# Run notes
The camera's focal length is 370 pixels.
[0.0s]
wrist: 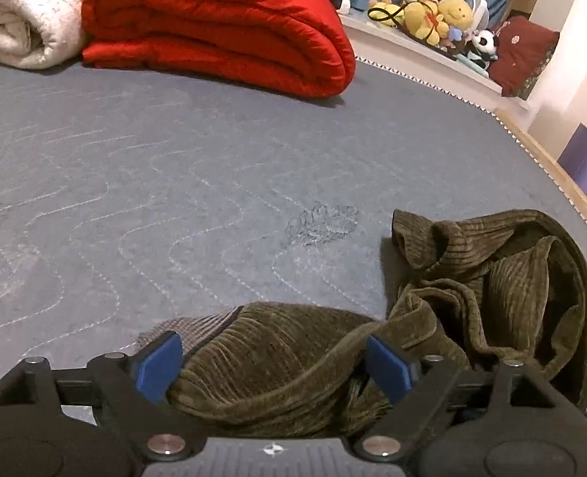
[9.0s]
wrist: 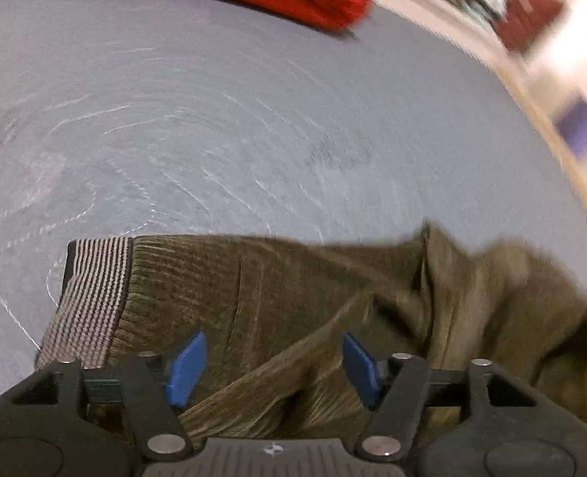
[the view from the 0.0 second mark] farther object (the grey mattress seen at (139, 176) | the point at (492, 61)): The point at (492, 61)
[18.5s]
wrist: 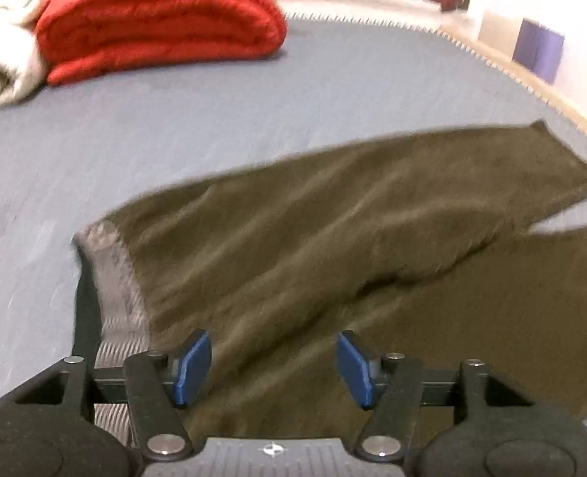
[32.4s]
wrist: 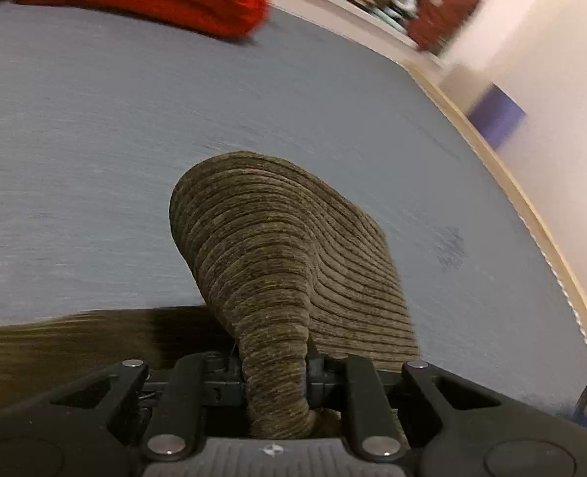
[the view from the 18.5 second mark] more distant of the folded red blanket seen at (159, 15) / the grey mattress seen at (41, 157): The folded red blanket
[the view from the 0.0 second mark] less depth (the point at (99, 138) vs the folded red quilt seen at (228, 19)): The point at (99, 138)
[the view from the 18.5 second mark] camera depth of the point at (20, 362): 27.6 cm
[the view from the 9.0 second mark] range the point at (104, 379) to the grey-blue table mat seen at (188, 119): 37.1 cm
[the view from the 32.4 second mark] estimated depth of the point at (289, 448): 6.4 cm
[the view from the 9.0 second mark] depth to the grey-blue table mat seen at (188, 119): 40.2 cm
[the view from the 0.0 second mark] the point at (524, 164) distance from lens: 104.8 cm
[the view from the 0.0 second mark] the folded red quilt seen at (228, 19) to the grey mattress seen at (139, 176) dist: 39.9 cm
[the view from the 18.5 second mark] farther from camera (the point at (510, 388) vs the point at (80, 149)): The point at (80, 149)
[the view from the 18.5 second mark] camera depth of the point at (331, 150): 53.3 cm
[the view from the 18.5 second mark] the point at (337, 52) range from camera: 96.8 cm
